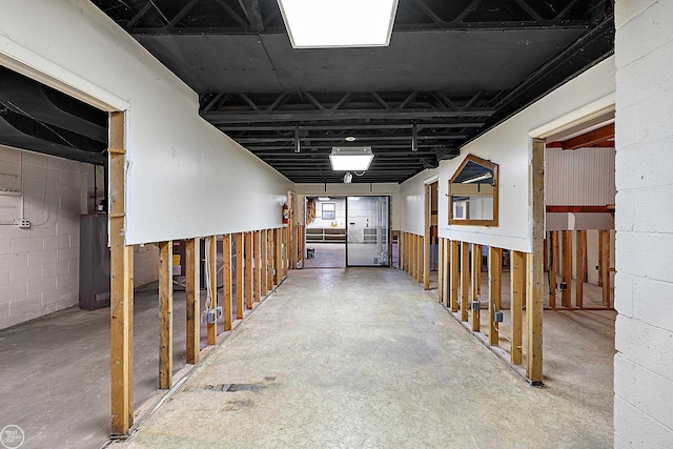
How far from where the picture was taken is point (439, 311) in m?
4.86

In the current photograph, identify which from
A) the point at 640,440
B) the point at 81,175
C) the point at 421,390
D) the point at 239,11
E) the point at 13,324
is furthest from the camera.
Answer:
the point at 81,175

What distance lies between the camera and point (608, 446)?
1945mm

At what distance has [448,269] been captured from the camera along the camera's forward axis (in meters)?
5.09

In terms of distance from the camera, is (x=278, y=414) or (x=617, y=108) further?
(x=278, y=414)

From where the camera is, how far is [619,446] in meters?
1.33

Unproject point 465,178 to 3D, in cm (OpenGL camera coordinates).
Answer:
(177, 64, -445)

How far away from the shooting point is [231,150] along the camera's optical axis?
13.4 feet

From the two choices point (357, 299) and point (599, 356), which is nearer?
point (599, 356)

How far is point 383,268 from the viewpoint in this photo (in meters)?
8.84

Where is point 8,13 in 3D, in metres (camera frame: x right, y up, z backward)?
(-1.32, 0.85, -1.30)

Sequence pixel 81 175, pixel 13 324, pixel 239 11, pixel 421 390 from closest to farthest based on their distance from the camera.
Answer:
pixel 239 11
pixel 421 390
pixel 13 324
pixel 81 175

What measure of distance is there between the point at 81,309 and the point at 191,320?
319 cm

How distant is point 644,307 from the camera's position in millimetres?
1249

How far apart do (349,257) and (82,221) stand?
7603 millimetres

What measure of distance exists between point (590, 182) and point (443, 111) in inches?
118

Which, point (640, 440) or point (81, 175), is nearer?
point (640, 440)

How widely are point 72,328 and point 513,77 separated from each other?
18.1 feet

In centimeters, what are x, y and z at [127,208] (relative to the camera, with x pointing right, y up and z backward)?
(-129, 10, -200)

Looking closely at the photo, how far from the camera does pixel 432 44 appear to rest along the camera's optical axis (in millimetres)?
2137

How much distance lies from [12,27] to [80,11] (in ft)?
1.54

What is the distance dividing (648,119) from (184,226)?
9.68 ft

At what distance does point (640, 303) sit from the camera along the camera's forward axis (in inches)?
49.7
